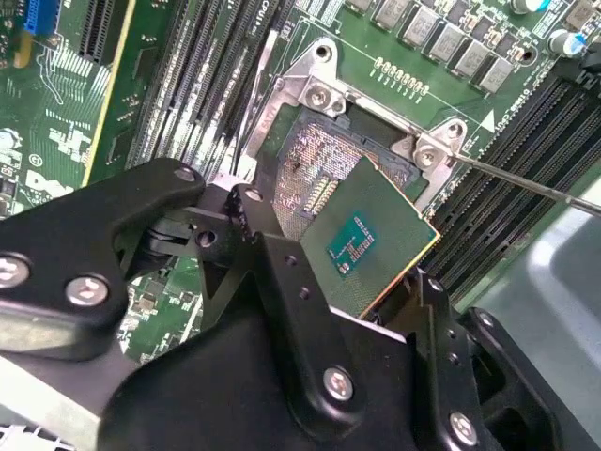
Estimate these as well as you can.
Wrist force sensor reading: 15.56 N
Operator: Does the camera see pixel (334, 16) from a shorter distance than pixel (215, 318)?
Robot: No
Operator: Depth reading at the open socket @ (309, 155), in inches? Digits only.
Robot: 5.6
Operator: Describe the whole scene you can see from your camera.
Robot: A black gripper with visible screws is holding a square green processor close to an open, metal-framed socket on a green circuit board. Rows of long dark slots run along both sides of the socket, and small electronic components line the top of the board. A smooth grey surface is visible at the right.
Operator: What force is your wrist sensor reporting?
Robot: 15.56 N
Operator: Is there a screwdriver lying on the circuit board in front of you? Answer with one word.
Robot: No
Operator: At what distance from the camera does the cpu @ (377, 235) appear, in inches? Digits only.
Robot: 4.9
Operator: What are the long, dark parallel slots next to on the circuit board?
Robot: They are next to the metal-framed processor socket, on both sides of it.
